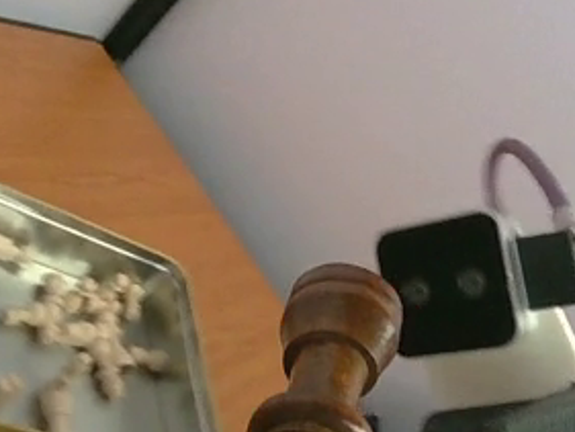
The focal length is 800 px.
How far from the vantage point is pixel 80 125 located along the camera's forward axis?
2.482 ft

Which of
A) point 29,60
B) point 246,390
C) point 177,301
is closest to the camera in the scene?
point 177,301

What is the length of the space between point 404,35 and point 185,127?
0.929 ft

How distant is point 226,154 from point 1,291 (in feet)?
1.395

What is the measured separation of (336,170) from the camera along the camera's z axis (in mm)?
857

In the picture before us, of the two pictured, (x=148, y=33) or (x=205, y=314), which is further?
(x=148, y=33)

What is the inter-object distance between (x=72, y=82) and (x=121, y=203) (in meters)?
0.161

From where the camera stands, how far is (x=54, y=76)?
0.784m

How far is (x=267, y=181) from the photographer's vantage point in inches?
35.29

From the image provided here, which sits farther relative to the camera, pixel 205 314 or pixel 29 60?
pixel 29 60

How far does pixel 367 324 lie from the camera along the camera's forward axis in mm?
115

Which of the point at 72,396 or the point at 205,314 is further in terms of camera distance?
the point at 205,314

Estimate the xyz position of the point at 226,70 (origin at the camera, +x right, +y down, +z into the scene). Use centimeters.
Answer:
(-7.0, -16.6, 91.8)

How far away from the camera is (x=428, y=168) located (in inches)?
31.83

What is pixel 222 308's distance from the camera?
72.3cm

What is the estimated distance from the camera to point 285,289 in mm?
887

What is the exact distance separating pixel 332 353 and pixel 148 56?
90.3 centimetres

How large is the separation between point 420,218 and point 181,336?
0.323m

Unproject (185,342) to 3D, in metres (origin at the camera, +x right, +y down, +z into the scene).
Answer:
(-0.074, 0.092, 0.580)

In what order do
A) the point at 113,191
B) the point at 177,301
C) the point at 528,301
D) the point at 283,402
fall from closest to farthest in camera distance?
the point at 283,402 < the point at 528,301 < the point at 177,301 < the point at 113,191

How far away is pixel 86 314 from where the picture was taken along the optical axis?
0.567 m

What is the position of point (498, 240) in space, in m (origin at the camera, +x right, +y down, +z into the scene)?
(0.062, 0.007, 0.238)

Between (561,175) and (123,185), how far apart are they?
1.333 feet
